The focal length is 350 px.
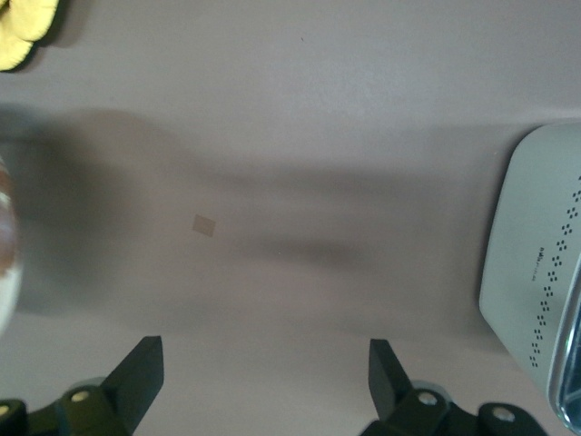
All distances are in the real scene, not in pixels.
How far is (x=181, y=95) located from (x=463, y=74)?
332mm

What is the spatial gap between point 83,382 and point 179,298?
9.79 inches

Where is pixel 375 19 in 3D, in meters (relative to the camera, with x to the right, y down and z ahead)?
(0.091, -0.221, 0.385)

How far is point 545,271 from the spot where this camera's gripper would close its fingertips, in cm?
25.7

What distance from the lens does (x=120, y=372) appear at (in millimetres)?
120

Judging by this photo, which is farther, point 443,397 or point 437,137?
point 437,137

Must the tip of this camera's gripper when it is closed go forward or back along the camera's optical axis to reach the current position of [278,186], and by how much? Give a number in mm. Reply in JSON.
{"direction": "forward", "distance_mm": 283}

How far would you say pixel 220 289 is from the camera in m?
0.495

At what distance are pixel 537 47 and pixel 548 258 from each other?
0.768 ft

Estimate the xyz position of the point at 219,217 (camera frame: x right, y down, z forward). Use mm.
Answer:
(-98, -3, 468)

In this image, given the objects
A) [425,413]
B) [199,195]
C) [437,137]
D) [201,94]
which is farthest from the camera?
[199,195]

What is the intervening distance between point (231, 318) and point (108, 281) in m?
0.193

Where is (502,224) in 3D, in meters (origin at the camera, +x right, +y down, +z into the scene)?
(0.227, 0.006, 0.378)

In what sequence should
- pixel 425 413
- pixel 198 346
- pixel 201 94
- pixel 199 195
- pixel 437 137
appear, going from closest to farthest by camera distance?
pixel 425 413 → pixel 437 137 → pixel 201 94 → pixel 199 195 → pixel 198 346

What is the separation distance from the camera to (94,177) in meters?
0.480

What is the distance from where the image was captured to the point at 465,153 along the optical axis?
1.327ft

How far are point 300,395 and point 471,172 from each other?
0.390m

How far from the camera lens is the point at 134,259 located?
501 millimetres

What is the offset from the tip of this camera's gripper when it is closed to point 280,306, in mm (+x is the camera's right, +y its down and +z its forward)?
(-6, 61, 324)

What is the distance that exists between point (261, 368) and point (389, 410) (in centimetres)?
43.7

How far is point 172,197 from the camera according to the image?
470mm

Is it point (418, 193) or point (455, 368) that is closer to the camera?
point (418, 193)

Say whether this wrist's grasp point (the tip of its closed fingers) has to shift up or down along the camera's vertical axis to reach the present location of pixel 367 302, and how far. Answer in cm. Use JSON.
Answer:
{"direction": "down", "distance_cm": 5.0}

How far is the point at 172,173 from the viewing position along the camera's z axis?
46.2 centimetres

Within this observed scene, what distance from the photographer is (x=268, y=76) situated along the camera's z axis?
416 millimetres

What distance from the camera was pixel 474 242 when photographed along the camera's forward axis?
428mm

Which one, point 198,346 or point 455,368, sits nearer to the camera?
point 455,368
